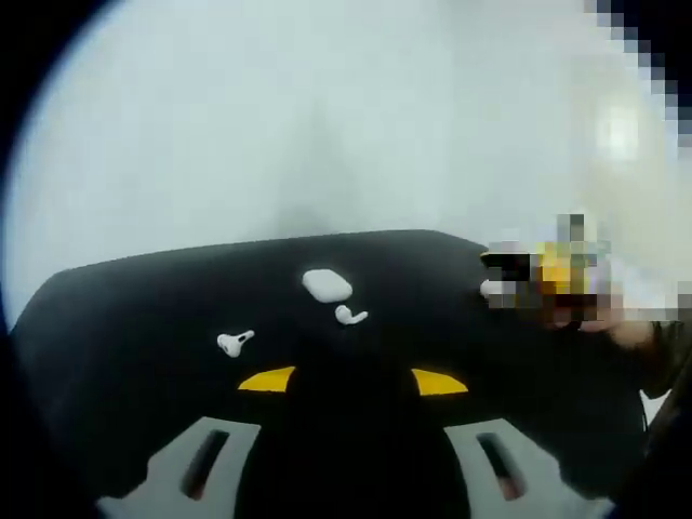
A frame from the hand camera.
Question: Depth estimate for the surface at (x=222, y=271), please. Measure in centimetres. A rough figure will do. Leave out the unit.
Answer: 28

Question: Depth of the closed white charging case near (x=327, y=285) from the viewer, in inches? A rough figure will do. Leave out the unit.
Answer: 10

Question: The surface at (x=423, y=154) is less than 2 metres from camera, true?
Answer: yes

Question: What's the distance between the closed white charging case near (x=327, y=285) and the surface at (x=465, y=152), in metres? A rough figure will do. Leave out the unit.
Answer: 0.77

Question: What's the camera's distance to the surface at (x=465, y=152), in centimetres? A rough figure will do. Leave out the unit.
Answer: 70

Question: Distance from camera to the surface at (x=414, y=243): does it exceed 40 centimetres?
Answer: yes

